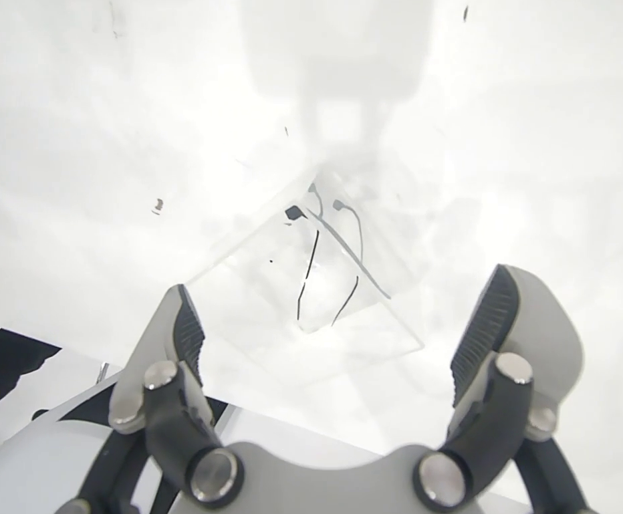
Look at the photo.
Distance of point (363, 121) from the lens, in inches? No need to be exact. Roughly 5 inches
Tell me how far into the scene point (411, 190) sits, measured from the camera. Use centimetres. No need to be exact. Roughly 14 centimetres
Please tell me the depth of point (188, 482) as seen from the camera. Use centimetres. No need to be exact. Roughly 6 centimetres
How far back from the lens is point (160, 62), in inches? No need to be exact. Roughly 5 inches
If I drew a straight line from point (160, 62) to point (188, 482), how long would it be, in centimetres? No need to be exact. Roughly 15 centimetres
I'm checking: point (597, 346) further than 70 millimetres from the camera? Yes
